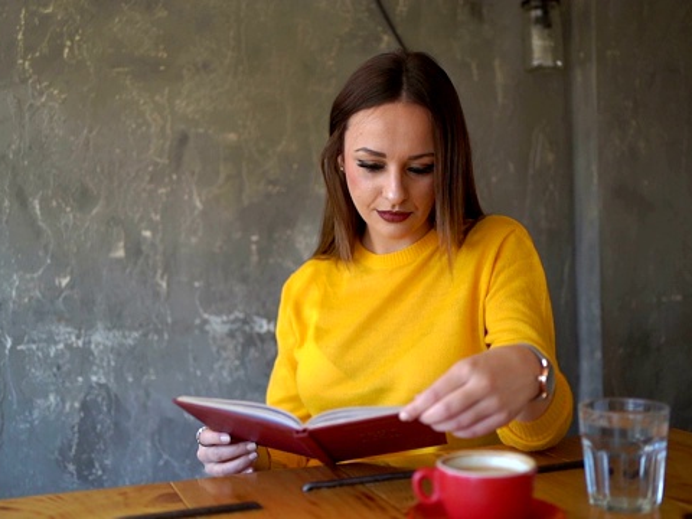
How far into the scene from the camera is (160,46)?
105 inches

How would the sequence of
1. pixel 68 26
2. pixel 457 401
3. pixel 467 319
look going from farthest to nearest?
pixel 68 26, pixel 467 319, pixel 457 401

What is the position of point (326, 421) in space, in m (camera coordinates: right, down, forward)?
(-0.03, 0.21, 1.25)

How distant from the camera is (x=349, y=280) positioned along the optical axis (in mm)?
1860

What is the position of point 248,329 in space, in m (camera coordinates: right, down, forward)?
(-0.29, 0.21, 2.80)

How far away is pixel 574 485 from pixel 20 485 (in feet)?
5.95

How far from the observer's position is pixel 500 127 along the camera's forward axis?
2.97 metres

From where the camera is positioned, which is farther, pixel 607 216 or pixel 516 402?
pixel 607 216

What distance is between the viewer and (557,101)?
119 inches

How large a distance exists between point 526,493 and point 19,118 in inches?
79.1

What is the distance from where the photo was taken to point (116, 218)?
2.67 meters

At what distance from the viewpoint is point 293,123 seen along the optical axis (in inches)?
110

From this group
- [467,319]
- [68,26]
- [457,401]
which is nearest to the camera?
[457,401]

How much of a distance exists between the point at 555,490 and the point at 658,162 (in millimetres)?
1961

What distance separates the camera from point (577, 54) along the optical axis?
2.97 m

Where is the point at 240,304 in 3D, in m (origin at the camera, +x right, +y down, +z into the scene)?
(-0.31, 0.13, 2.78)

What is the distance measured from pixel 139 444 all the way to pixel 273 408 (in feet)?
4.87

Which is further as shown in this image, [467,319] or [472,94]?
[472,94]

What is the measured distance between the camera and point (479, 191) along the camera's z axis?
2.95 m

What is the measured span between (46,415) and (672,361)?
6.23 feet

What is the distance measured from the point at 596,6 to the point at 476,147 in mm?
562

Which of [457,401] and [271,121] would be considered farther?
[271,121]

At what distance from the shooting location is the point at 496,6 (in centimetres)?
297
